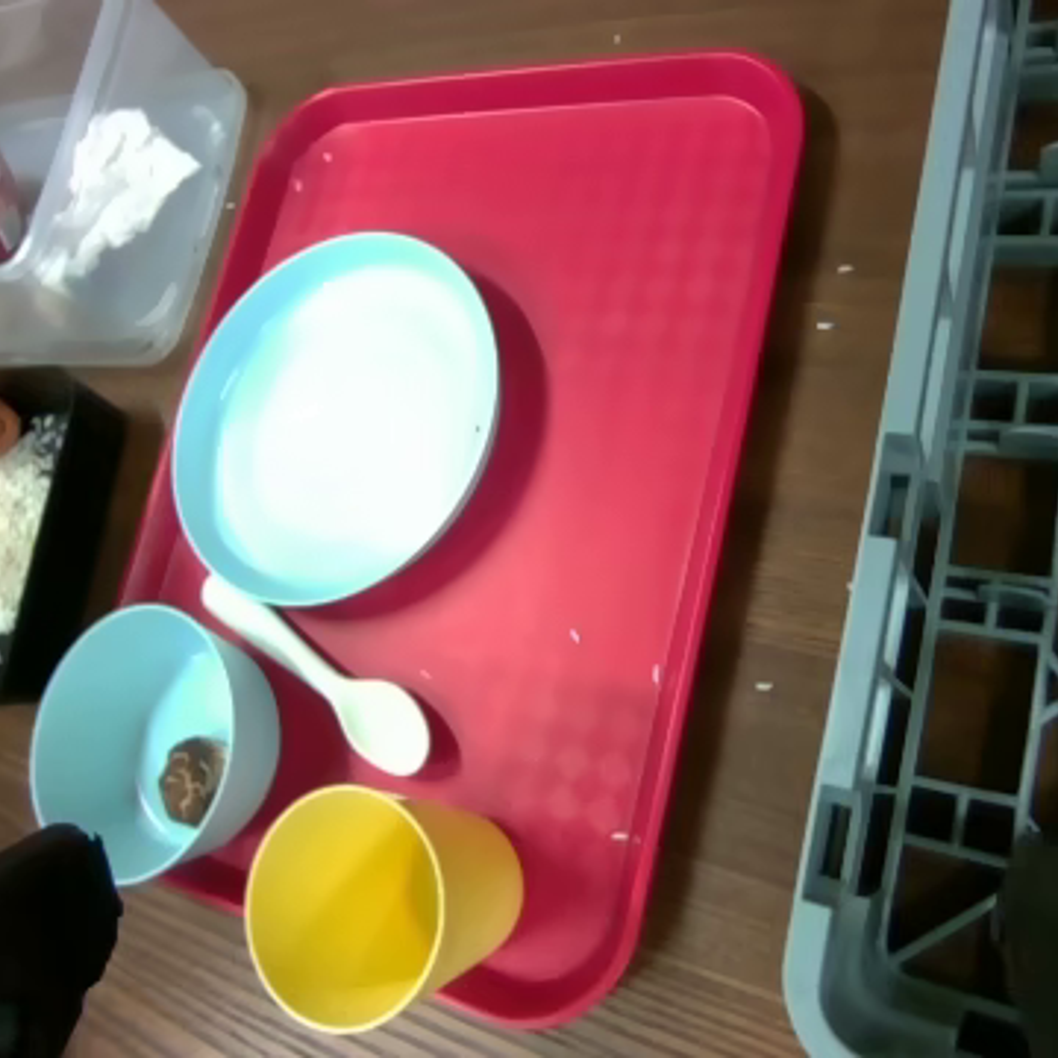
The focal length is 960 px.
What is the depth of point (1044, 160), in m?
0.332
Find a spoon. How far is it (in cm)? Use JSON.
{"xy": [377, 709], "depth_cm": 40.2}
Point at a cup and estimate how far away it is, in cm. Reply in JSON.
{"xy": [386, 891], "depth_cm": 36.0}
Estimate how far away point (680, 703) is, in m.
0.345
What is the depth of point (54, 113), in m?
0.619
